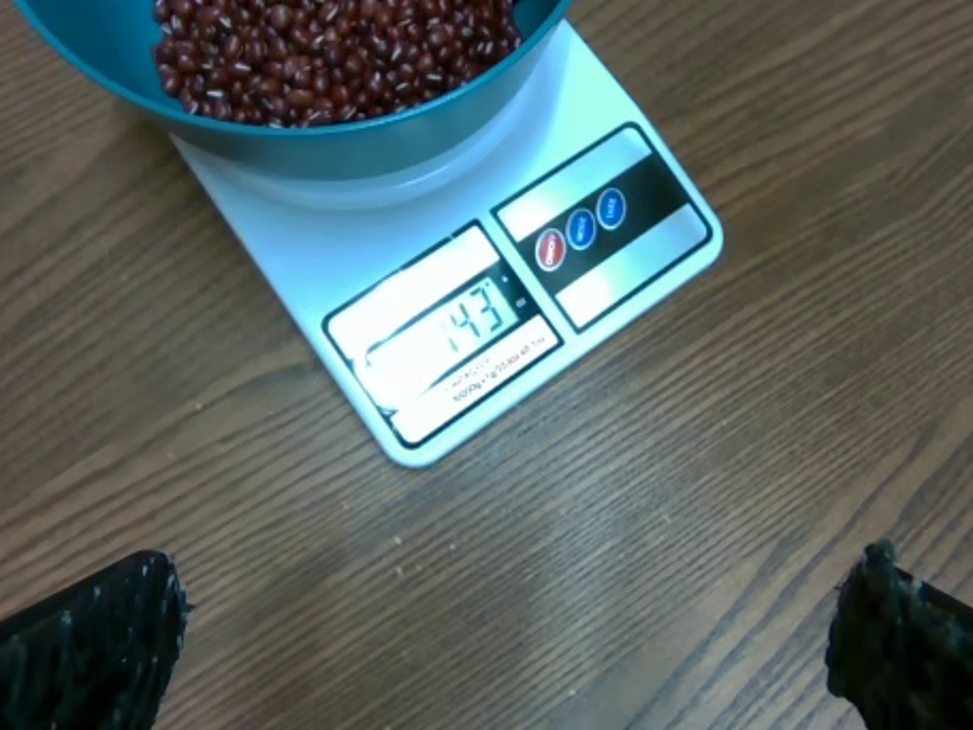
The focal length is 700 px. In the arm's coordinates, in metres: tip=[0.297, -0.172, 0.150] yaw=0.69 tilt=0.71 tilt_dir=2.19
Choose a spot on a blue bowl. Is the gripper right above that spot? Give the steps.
Blue bowl: at (84, 1)
Where the gripper would land: (488, 553)
Error right in the picture ≈ -0.125 m
Error up in the picture ≈ 0.159 m
Picture right, in the arm's axes = (cos(yaw), sin(yaw)) = (cos(0.69), sin(0.69)) = (0.771, 0.637)
Picture up, in the arm's axes = (-sin(yaw), cos(yaw)) = (-0.637, 0.771)
Move = error right · picture right + error up · picture up = -0.125 · (0.771, 0.637) + 0.159 · (-0.637, 0.771) = (-0.198, 0.043) m
Target = tip + move = (0.297, -0.172) + (-0.198, 0.043) = (0.099, -0.129) m
Length of the move = √((-0.198)² + 0.043²) = 0.203 m
Lined up (within 0.02 m)? 0.203 ≥ 0.02, so no
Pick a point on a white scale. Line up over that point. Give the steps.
White scale: at (464, 267)
Where the gripper would land: (488, 553)
Error right in the picture ≈ -0.012 m
Error up in the picture ≈ 0.099 m
Picture right, in the arm's axes = (cos(yaw), sin(yaw)) = (cos(0.69), sin(0.69)) = (0.771, 0.637)
Picture up, in the arm's axes = (-sin(yaw), cos(yaw)) = (-0.637, 0.771)
Move = error right · picture right + error up · picture up = -0.012 · (0.771, 0.637) + 0.099 · (-0.637, 0.771) = (-0.072, 0.069) m
Target = tip + move = (0.297, -0.172) + (-0.072, 0.069) = (0.225, -0.103) m
Length of the move = √((-0.072)² + 0.069²) = 0.100 m
Lined up already (within 0.02 m)? 0.100 ≥ 0.02, so no
